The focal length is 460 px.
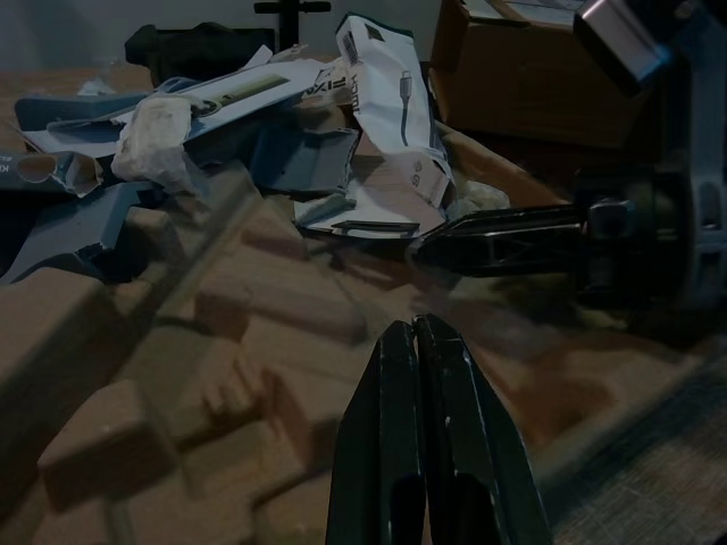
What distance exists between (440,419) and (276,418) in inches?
4.97

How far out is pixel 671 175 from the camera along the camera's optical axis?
0.180 meters

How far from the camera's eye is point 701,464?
0.198 meters

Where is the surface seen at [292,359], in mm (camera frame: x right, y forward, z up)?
(-36, 190, -38)

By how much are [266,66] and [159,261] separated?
7.36 inches

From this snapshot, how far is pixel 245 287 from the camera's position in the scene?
0.696 ft

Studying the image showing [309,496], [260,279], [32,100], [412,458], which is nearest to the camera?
[412,458]

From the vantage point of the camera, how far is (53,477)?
0.453ft

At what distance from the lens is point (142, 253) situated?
222mm

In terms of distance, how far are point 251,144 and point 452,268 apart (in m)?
0.176

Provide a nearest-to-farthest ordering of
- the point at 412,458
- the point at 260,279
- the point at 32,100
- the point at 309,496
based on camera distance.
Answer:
the point at 412,458 < the point at 309,496 < the point at 260,279 < the point at 32,100

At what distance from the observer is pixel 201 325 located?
0.219 meters

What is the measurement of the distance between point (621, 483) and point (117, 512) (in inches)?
7.50

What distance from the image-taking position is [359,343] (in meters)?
0.208

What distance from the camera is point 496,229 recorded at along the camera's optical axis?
216 millimetres

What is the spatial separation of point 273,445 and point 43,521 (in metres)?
0.075

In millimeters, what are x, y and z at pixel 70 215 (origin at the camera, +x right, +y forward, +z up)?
(-146, 214, 25)

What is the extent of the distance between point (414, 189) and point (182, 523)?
20.7 centimetres

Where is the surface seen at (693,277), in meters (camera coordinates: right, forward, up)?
(0.122, 0.179, -0.004)

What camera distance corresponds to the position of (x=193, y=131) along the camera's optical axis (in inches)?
10.36

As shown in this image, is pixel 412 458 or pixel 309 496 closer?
pixel 412 458

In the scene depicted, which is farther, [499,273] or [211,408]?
[499,273]

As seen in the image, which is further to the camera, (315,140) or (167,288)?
(315,140)
